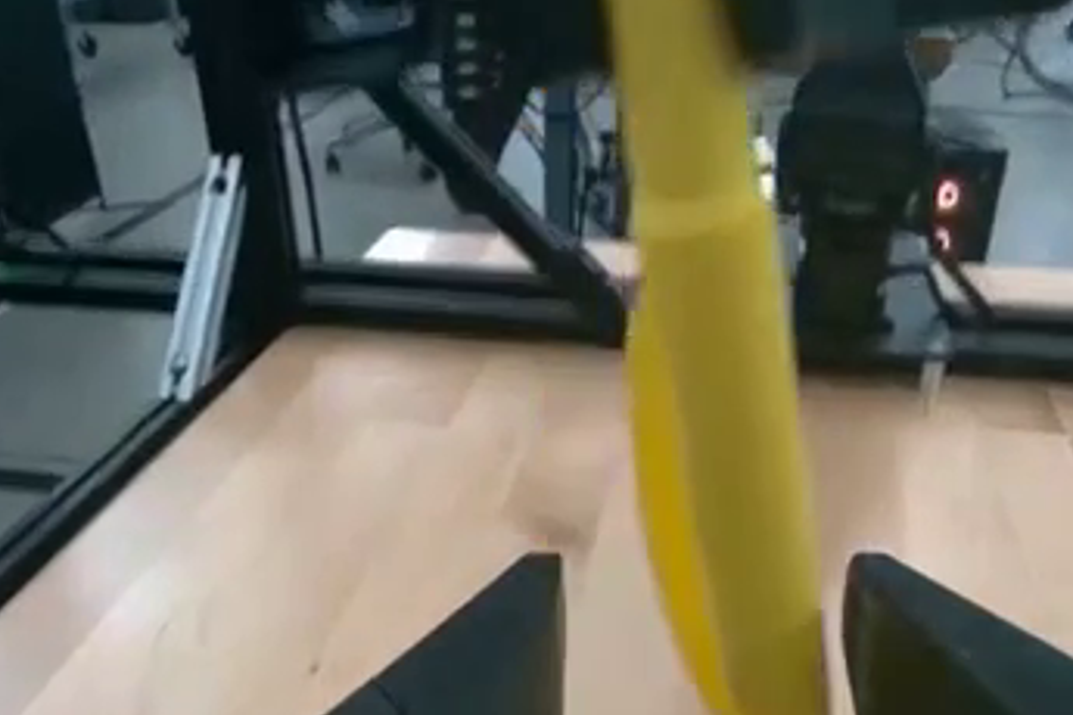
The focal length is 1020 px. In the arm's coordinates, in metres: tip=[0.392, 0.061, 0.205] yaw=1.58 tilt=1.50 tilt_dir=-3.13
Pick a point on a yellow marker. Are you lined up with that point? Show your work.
Yellow marker: pixel (713, 355)
Going straight down, the gripper lands at: (692, 623)
Gap right in the image ≈ -0.002 m
Gap up in the image ≈ -0.009 m, after correcting for the viewing angle (in raw pixels, the point is above the landing spot)
Image right, in the arm's axes = (cos(yaw), sin(yaw)) = (cos(1.58), sin(1.58)) = (-0.009, 1.000)
Image up, in the arm's axes = (-sin(yaw), cos(yaw)) = (-1.000, -0.009)
Move = gap right × image right + gap up × image up = -0.002 × (-0.009, 1.000) + (-0.009) × (-1.000, -0.009) = (0.009, -0.002) m
Target = tip + move = (0.392, 0.061) + (0.009, -0.002) = (0.401, 0.059) m
Length of the move = √(0.009² + (-0.002)²) = 0.009 m
Lined up (within 0.02 m)? 0.009 < 0.02, so yes
